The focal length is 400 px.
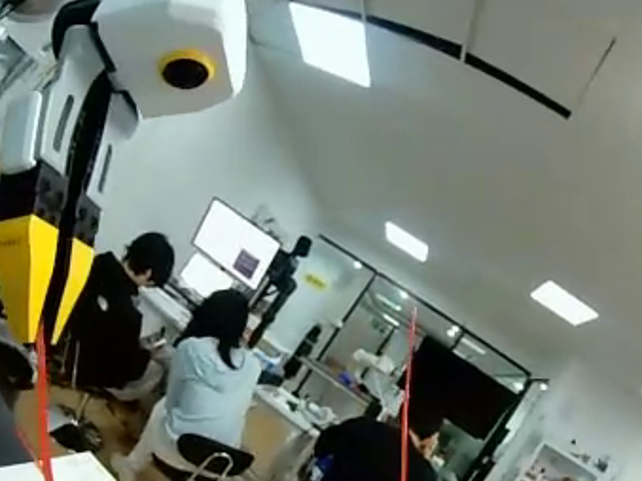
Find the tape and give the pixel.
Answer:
(404, 417)

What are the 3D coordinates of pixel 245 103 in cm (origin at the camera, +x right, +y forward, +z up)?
(-72.4, 348.6, 126.9)

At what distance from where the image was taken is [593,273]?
245.2 cm

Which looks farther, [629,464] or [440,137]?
[629,464]

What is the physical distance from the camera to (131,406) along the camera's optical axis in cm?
207.1

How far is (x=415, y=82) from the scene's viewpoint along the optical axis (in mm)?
2284

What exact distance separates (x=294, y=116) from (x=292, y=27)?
1.392 meters

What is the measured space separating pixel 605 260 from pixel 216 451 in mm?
2588

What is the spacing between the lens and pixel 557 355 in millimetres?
4289

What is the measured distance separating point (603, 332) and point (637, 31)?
3017mm

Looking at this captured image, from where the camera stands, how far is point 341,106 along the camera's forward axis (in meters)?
3.186

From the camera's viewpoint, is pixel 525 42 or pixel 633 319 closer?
pixel 525 42

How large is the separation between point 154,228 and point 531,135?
294.4cm

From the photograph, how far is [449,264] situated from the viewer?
14.929ft

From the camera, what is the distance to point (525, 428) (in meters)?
3.812

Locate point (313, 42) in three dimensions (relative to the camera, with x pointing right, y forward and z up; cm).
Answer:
(-11.1, 244.9, 132.9)

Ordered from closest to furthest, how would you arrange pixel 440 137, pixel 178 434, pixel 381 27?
1. pixel 178 434
2. pixel 381 27
3. pixel 440 137

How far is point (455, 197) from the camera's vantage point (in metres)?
3.163
